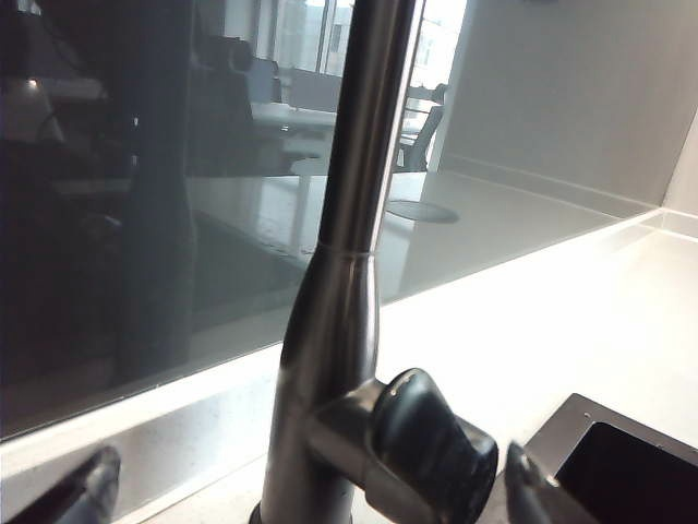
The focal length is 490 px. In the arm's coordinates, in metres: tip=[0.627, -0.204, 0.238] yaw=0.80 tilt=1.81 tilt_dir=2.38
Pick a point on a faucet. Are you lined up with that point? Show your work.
Faucet: pixel (347, 430)
Going straight down, the gripper lands: below the picture
Gap right in the picture ≈ 0.009 m
Gap up in the picture ≈ 0.081 m
Picture right, in the arm's axes = (cos(yaw), sin(yaw)) = (cos(0.80), sin(0.80)) = (0.697, 0.717)
Picture up, in the arm's axes = (-sin(yaw), cos(yaw)) = (-0.717, 0.697)
Move = gap right * picture right + gap up * picture up = 0.009 * (0.697, 0.717) + 0.081 * (-0.717, 0.697) = (-0.052, 0.063) m
Target = tip + move = (0.627, -0.204) + (-0.052, 0.063) = (0.575, -0.141) m
Length of the move = sqrt((-0.052)^2 + 0.063^2) = 0.082 m
Lined up (within 0.02 m)? 0.082 >= 0.02, so no
